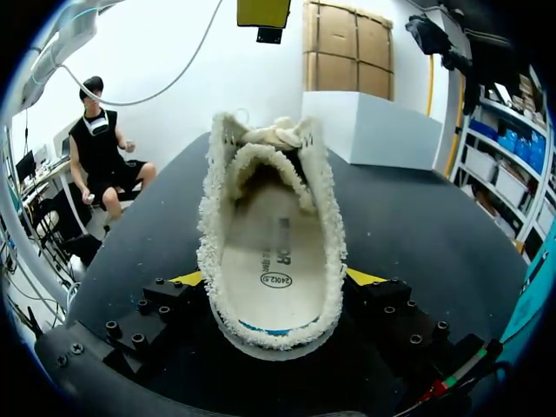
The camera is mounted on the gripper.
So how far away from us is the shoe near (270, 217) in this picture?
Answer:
Its depth is about 14.2 cm.
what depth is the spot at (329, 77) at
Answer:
I'd estimate 109.9 cm.
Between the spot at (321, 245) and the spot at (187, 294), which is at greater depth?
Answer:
The spot at (321, 245), it's more distant.
